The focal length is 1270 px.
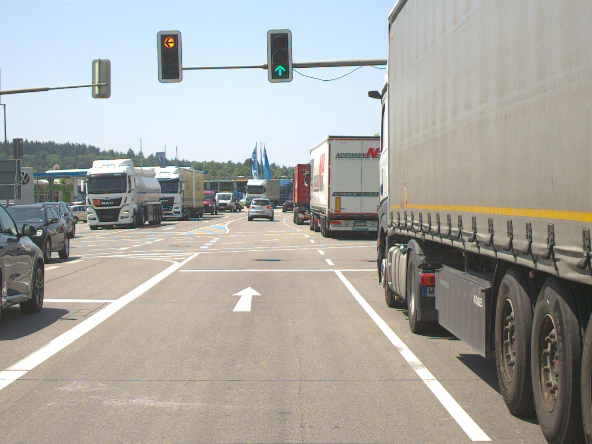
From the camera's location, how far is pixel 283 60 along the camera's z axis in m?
33.1

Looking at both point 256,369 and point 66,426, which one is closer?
point 66,426

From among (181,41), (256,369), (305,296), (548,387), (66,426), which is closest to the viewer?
(548,387)

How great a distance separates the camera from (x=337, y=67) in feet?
109

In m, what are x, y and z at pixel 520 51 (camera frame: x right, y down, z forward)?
(1.47, -1.11, 8.30)

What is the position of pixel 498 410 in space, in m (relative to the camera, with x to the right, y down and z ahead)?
(1.51, 1.39, 9.44)

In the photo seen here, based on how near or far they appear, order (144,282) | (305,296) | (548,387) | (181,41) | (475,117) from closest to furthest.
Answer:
1. (548,387)
2. (475,117)
3. (305,296)
4. (144,282)
5. (181,41)

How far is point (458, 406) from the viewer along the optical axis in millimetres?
9668

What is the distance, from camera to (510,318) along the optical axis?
30.3 ft

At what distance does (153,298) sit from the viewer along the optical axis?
2023 cm

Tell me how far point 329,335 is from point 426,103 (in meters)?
2.91

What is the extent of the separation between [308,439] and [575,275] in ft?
7.44

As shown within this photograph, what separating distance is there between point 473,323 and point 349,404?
5.21 ft

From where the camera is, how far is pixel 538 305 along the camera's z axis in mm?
8243

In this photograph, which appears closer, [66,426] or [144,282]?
[66,426]

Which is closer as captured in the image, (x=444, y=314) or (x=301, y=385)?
(x=301, y=385)

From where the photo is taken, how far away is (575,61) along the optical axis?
6.95 meters

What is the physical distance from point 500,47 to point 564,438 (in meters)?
3.11

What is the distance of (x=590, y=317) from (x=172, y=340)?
25.4ft

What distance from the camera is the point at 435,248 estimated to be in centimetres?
1388

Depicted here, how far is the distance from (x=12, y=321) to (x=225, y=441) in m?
8.42

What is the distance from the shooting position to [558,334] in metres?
7.58

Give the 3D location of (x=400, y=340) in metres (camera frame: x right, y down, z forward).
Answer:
(1.17, 1.32, 14.20)
